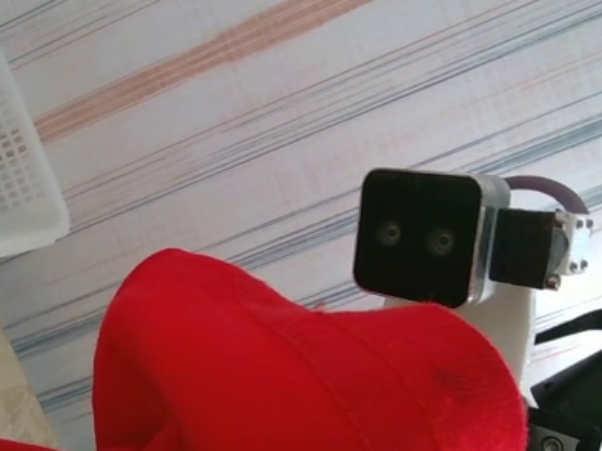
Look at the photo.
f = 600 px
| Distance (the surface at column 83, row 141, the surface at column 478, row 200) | 574 millimeters |
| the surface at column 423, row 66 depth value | 660 millimeters |
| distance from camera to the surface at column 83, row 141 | 665 millimeters |
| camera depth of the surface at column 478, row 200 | 183 millimeters |
